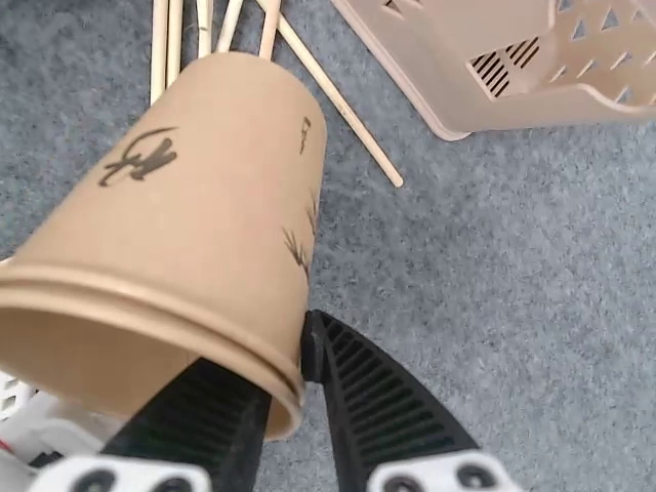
Who's farther from the camera here, pixel (219, 240) or pixel (299, 24)? Reply in plain English.
=> Of pixel (219, 240) and pixel (299, 24), the one sitting further away is pixel (299, 24).
Taking pixel (469, 457) as the reference, how far behind it is pixel (396, 82) in depth (cm)? Reply in plain English.
=> The range offset of pixel (396, 82) beyond pixel (469, 457) is 16.7 centimeters.
Any idea how far pixel (486, 285) is from pixel (469, 457) (cm)? Reply in plain English.
=> Straight-line distance, pixel (486, 285) to pixel (469, 457): 22.4 centimeters.
